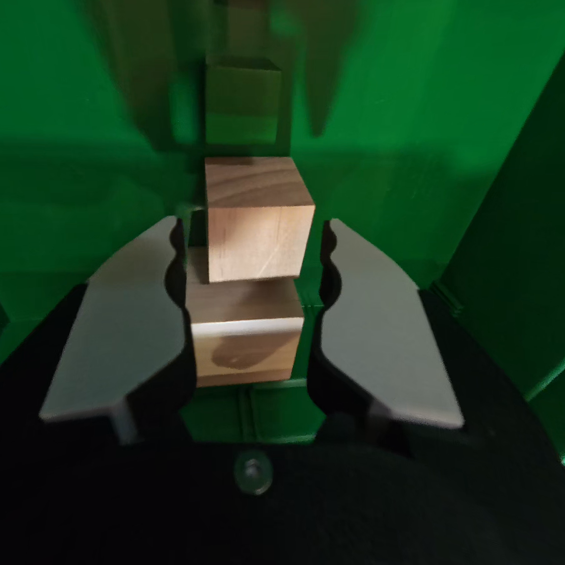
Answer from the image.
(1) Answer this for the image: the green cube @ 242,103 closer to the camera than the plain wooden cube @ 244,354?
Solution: Yep
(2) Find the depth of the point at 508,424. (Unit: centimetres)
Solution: Estimated at 6.9 cm.
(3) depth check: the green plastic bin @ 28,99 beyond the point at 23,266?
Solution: Nope
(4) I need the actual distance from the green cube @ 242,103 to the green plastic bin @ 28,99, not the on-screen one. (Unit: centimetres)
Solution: Looks like 8.3 cm.
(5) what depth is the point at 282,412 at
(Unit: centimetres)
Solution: It's roughly 17.9 cm from the lens.
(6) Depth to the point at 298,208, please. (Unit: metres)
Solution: It's roughly 0.120 m from the lens.
